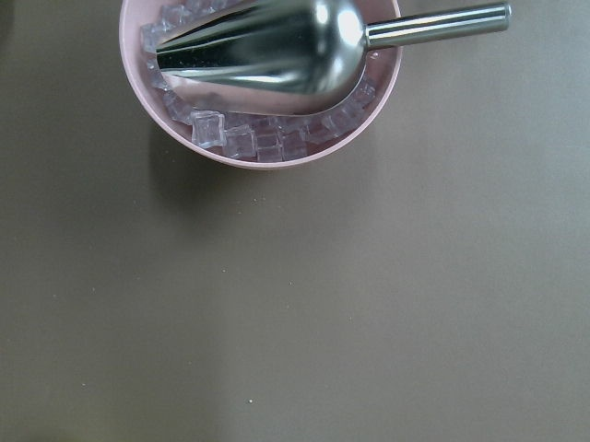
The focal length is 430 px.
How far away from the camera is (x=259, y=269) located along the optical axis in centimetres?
37.6

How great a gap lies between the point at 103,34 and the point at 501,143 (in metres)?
0.387

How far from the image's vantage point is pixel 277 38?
0.287 m

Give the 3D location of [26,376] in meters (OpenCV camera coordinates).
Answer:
(-0.224, 0.130, 0.352)

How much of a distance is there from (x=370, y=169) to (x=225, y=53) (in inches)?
6.66

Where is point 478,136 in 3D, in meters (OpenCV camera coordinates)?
(0.174, -0.079, 0.407)

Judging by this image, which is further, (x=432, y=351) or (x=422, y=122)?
(x=422, y=122)

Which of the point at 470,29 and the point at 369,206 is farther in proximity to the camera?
the point at 369,206

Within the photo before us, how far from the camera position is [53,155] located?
376 mm

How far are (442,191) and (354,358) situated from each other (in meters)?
0.173

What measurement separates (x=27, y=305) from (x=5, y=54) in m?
0.226

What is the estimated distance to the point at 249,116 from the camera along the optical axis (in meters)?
0.331

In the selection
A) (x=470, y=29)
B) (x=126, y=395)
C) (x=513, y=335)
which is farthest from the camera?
(x=513, y=335)

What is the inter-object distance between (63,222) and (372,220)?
273 mm

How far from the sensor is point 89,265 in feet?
1.203

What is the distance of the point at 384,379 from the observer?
37.1 centimetres

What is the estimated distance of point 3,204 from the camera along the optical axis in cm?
36.8

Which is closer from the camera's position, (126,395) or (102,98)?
(126,395)

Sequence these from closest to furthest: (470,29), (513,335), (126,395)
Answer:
(470,29) < (126,395) < (513,335)

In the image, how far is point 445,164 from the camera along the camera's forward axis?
40.1 cm

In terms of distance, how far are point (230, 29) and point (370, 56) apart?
4.42 inches

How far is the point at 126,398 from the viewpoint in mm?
355

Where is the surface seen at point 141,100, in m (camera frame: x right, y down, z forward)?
(-0.104, -0.080, 0.288)
